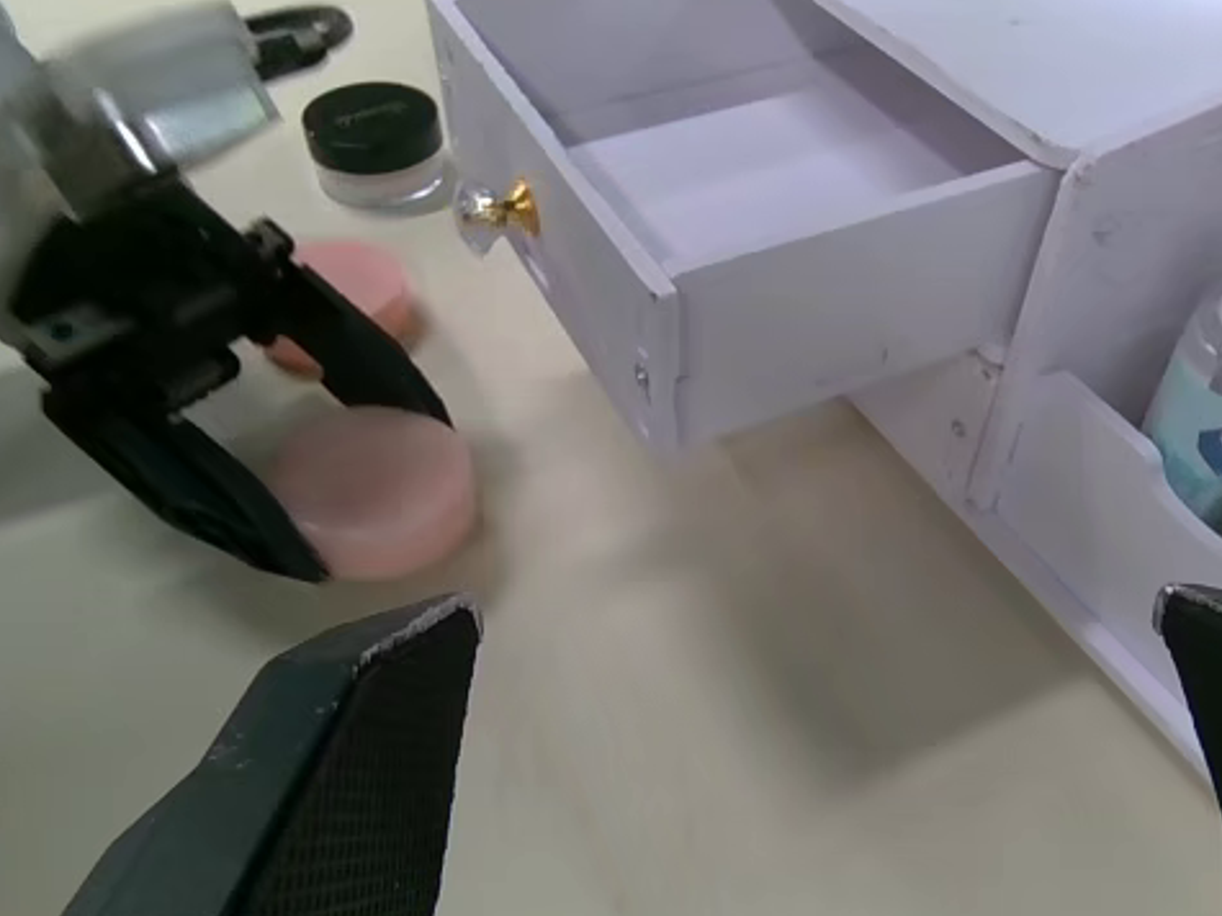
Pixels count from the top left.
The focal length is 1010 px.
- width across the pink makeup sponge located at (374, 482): 0.05 meters
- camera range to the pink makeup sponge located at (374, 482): 0.28 meters
